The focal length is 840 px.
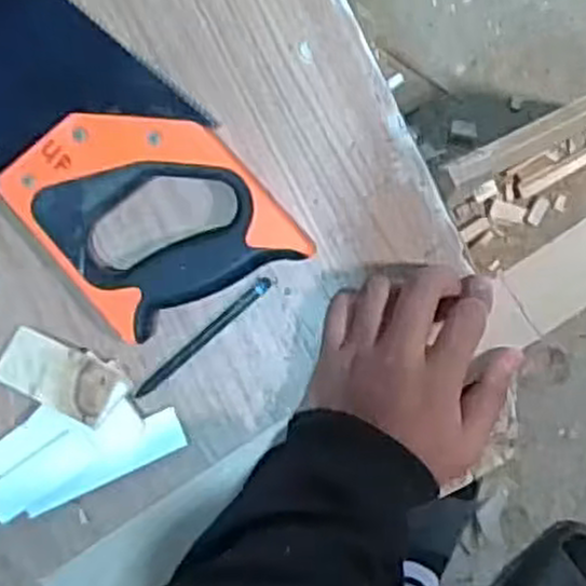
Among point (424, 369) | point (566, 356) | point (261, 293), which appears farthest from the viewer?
point (566, 356)

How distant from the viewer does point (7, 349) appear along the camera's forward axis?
520 millimetres

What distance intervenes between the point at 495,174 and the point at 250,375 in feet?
2.548

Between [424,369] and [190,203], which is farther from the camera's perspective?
[190,203]

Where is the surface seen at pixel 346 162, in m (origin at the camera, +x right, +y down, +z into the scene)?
(0.033, -0.077, 0.486)

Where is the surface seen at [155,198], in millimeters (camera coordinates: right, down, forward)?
(-78, -57, 508)

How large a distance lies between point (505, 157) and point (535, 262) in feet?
2.460

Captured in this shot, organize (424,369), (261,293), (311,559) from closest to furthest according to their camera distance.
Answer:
(311,559) → (424,369) → (261,293)

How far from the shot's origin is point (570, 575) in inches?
46.73

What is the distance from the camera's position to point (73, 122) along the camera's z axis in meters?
0.488

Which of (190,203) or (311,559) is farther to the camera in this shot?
(190,203)

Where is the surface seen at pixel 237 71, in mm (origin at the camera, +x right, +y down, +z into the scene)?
(-31, -131, 496)

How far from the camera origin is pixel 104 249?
50.6 cm

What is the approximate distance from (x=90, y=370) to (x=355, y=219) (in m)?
0.175

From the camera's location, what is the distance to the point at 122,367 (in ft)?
1.665

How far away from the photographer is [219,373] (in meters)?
0.507

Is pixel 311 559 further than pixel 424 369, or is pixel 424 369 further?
pixel 424 369

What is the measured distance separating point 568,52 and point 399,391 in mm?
917

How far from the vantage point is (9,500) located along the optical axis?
522 mm

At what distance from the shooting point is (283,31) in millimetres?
491

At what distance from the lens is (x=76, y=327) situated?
51.4 cm

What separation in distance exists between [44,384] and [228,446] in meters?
0.110

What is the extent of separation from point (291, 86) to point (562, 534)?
0.929m
